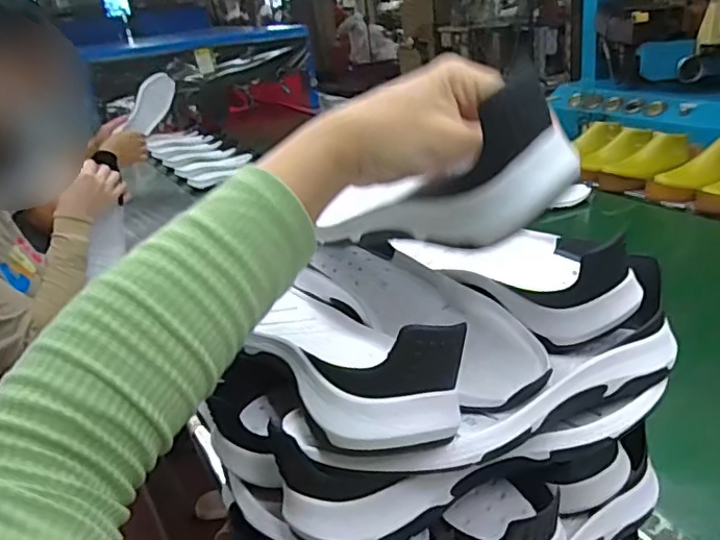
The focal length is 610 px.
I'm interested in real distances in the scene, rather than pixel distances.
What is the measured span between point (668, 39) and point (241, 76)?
1753mm

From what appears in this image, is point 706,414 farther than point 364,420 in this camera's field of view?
Yes

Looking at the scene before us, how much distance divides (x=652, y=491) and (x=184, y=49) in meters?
2.63

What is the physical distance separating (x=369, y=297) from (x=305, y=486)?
0.17m

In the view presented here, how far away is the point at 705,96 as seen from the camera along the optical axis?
213.4cm

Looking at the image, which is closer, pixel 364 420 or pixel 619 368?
pixel 364 420

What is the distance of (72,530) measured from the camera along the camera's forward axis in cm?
22.4

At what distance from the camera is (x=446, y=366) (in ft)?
0.96

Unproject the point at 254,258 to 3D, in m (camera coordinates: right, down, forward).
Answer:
(-0.050, -0.006, 0.295)

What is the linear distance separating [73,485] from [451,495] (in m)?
0.19

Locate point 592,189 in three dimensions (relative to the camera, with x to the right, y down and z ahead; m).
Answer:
(0.548, -0.190, 1.397)

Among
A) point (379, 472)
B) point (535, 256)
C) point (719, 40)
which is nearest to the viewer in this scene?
point (379, 472)

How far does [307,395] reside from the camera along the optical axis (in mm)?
317

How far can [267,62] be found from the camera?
2.76 metres

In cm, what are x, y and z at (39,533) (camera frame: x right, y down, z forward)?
(-10.9, 9.0, 21.5)

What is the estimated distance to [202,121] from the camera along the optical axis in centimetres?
264.1

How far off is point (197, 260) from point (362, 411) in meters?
0.10

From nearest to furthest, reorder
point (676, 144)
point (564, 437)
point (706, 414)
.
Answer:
1. point (564, 437)
2. point (706, 414)
3. point (676, 144)

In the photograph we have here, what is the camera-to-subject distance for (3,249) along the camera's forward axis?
3.817 feet

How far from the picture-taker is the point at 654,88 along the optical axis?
2.35 m

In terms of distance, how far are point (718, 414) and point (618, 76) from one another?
79.64 inches

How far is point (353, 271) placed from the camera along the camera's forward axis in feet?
1.59

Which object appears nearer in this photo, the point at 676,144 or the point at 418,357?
the point at 418,357
